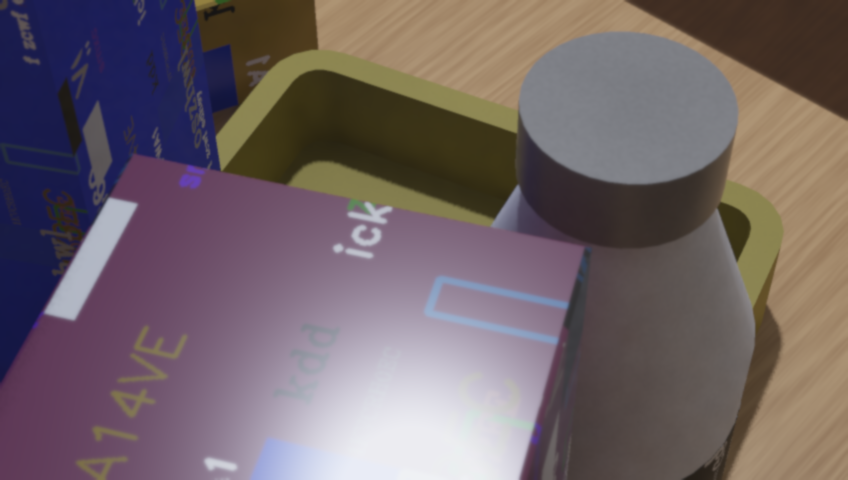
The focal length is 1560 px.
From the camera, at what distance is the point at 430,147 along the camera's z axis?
1.331ft

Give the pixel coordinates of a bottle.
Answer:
(654,240)

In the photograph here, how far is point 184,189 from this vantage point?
0.20 m

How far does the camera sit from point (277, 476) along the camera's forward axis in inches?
6.74

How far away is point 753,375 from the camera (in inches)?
14.69

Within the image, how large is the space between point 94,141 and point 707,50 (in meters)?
0.25

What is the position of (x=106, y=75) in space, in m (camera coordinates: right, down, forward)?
(-0.048, -0.025, 0.235)

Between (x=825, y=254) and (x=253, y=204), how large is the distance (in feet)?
0.77

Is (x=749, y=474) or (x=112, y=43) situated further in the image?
(x=749, y=474)

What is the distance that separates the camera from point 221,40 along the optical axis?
41.5 cm

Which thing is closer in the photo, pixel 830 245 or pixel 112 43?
pixel 112 43

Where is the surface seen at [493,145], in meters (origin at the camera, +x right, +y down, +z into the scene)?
(0.018, -0.024, 0.394)

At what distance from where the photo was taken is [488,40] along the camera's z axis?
17.81 inches

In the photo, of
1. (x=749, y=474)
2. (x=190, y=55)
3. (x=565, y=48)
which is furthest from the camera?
(x=749, y=474)

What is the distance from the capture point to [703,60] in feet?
0.72

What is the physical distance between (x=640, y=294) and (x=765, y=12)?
1.71m

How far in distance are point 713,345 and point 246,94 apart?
229 mm

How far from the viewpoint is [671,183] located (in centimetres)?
20.5
